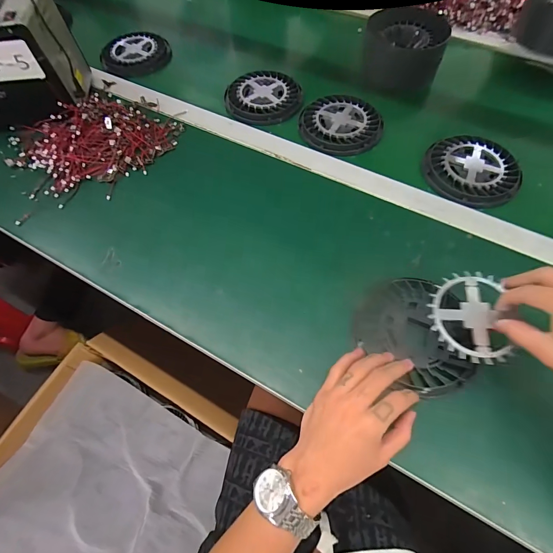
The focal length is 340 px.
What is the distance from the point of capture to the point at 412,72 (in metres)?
0.634

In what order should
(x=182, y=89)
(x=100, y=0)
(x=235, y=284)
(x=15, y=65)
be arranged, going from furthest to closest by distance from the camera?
(x=182, y=89), (x=100, y=0), (x=15, y=65), (x=235, y=284)

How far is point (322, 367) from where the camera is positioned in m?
0.367

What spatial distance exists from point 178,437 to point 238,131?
0.597 meters

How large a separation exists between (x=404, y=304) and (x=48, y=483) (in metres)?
0.745

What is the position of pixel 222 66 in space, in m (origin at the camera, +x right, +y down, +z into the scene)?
(-0.225, -0.878, 1.422)

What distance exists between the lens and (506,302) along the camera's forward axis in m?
0.315

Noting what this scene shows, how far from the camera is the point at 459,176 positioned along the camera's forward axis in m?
0.480

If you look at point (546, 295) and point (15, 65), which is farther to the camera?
point (15, 65)

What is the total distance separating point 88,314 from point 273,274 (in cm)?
101.1

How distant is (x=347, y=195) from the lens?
485 millimetres

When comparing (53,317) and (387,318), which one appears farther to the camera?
(53,317)

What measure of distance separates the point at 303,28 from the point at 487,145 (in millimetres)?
1081

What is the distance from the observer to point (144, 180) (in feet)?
1.689

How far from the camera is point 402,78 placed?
2.119 ft

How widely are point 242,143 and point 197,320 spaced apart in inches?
12.03

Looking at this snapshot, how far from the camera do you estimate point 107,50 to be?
0.706 metres

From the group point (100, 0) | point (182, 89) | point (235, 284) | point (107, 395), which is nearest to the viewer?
point (235, 284)

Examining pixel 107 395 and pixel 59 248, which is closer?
pixel 59 248

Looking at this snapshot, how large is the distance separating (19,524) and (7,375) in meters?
0.644

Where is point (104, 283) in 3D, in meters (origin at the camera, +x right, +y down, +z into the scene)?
(-0.212, 0.008, 0.418)

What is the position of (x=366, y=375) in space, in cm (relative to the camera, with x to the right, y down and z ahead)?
(8.4, 9.3, 31.9)

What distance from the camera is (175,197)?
1.617 feet
